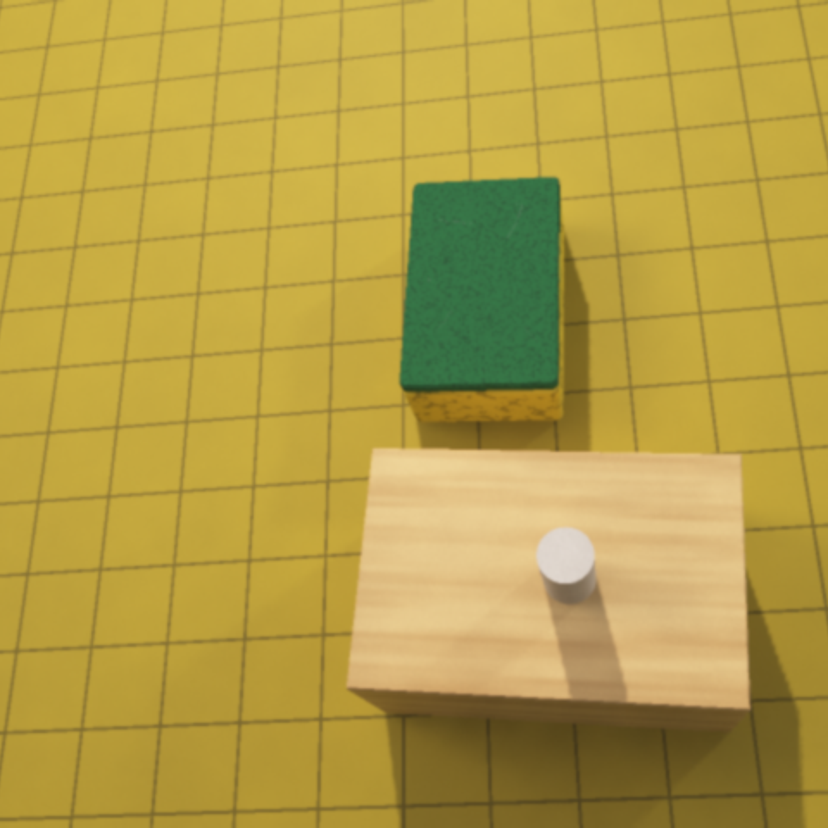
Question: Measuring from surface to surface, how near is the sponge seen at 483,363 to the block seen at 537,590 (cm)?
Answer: 3.4

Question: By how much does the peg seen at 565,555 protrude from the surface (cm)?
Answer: 2.8

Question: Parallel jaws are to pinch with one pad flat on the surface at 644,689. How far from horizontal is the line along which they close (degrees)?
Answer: 90

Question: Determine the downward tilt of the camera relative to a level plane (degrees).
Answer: 65

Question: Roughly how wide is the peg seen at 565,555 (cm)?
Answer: 1.7

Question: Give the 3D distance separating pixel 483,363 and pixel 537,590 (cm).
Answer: 9.9

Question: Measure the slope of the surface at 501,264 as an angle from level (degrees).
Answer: 0

